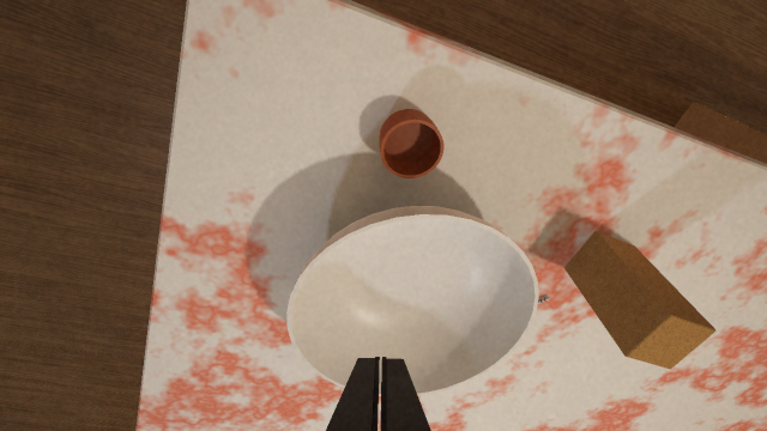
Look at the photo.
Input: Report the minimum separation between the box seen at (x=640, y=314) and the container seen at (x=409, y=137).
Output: ~168 mm
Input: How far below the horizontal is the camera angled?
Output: ~57 deg
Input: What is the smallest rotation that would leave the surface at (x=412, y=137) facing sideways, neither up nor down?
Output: ~90 deg
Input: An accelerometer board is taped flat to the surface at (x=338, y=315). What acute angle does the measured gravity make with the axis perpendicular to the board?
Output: ~40 deg
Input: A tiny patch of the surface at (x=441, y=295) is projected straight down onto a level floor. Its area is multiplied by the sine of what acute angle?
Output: ~82 deg
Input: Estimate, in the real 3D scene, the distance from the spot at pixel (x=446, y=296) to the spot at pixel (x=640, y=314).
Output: ~151 mm
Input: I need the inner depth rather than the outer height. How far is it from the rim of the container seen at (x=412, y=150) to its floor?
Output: ~21 mm
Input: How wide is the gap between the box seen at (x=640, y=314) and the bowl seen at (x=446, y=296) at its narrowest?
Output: ~51 mm
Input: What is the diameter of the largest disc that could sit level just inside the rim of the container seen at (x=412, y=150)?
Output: ~38 mm
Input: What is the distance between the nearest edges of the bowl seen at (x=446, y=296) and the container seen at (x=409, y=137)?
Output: ~19 mm
